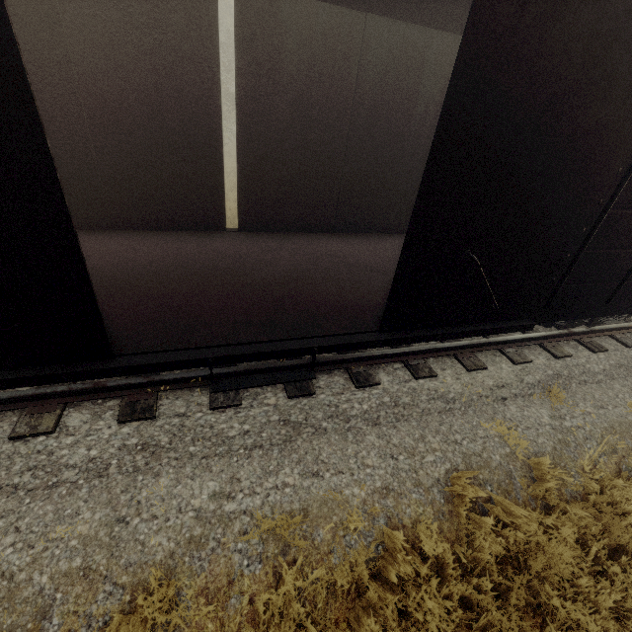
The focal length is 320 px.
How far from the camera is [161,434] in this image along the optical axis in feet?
12.3

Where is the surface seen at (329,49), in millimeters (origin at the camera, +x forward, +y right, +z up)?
(4840, 204, 4076)

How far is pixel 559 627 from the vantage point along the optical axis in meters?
3.10

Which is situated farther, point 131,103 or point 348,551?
point 131,103

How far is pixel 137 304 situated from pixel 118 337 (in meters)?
0.61

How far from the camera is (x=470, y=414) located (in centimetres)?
477

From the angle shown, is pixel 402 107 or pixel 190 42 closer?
pixel 190 42

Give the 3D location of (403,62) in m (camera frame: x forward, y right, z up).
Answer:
(5.19, 1.43, 4.16)

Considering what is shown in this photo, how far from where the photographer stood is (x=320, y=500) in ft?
11.5

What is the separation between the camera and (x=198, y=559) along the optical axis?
9.78ft

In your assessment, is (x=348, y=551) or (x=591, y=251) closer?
(x=348, y=551)

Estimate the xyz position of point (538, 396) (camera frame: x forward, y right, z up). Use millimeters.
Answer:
(5273, 3716, -1343)

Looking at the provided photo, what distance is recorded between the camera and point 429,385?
4.96 m

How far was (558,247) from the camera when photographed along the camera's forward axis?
3828 mm

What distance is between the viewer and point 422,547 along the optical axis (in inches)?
138

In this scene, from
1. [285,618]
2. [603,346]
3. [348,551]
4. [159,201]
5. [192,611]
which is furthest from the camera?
[603,346]

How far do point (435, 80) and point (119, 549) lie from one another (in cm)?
779

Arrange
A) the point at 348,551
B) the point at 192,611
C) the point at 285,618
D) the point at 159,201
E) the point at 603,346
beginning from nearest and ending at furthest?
the point at 192,611
the point at 285,618
the point at 348,551
the point at 159,201
the point at 603,346

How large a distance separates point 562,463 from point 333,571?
11.4ft

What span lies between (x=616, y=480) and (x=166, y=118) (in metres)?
8.05

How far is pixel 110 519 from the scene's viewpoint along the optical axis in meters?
3.07

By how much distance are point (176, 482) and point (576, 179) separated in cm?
535

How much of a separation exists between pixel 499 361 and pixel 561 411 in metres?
1.13
